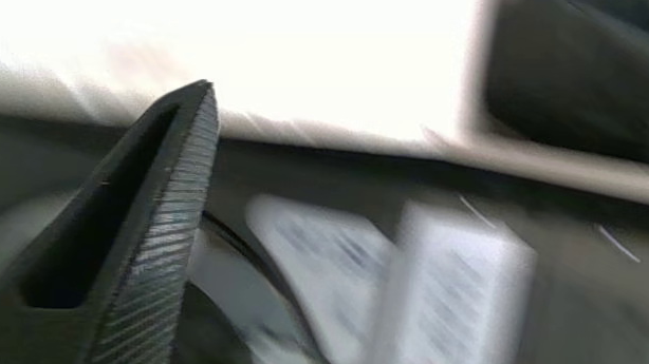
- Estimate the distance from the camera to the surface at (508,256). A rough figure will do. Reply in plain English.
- Somewhere near 605 mm.
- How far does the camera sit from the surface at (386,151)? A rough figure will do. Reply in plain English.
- It's about 655 mm away.
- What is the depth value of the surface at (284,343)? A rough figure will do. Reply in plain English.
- Roughly 690 mm from the viewpoint.
